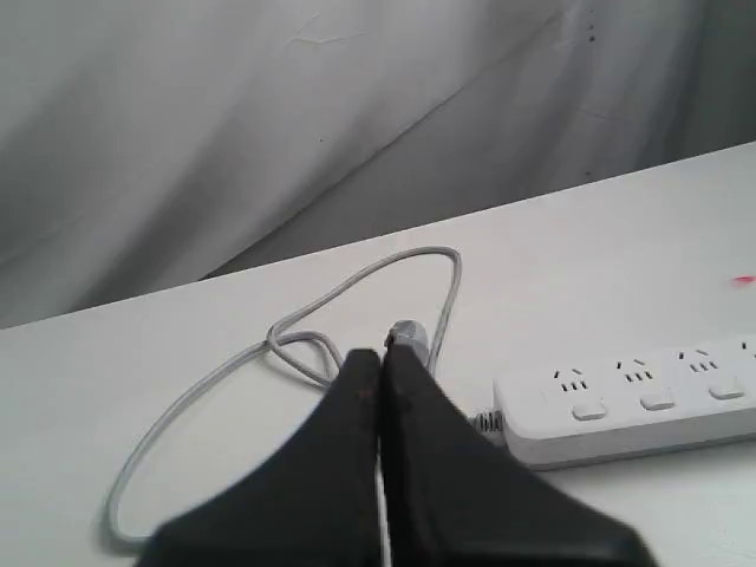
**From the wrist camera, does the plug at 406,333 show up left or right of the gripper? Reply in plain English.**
From what I can see, right.

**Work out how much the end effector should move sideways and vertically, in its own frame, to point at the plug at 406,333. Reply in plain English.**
Go 2.3 cm to the right and 14.8 cm down.

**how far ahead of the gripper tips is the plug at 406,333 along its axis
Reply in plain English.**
About 31.3 cm.

